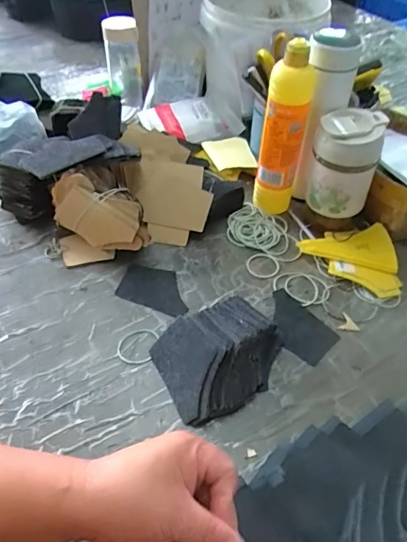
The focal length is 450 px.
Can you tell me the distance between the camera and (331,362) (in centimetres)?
49.7

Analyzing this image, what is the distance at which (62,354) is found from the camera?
1.612 feet

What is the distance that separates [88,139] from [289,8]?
0.488 m

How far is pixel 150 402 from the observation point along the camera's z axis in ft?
1.505

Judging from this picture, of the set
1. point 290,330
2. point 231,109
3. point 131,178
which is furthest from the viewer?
point 231,109

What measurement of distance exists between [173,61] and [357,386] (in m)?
0.634

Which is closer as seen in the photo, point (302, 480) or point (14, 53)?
point (302, 480)

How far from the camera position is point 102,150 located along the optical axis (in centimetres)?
57.6

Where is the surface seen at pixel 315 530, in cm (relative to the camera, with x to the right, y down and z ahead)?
(9.0, 20.7, 37.6)

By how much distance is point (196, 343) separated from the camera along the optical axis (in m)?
0.465

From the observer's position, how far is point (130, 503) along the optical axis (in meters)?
0.300

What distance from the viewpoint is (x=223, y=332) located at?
1.556 feet

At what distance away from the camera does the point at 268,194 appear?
25.61 inches

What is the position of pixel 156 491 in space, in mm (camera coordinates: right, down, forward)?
(-30, 143, 302)

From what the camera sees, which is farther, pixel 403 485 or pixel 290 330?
pixel 290 330

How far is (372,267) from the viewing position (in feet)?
1.890

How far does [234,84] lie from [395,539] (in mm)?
648

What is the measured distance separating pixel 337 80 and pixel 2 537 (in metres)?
0.551

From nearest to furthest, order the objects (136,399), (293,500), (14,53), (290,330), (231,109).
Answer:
(293,500)
(136,399)
(290,330)
(231,109)
(14,53)

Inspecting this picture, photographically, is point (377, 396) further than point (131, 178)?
No

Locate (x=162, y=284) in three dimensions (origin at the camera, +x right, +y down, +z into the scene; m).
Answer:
(-0.051, 0.016, 0.560)

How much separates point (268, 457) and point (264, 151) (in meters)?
0.372

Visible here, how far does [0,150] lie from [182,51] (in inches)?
14.54
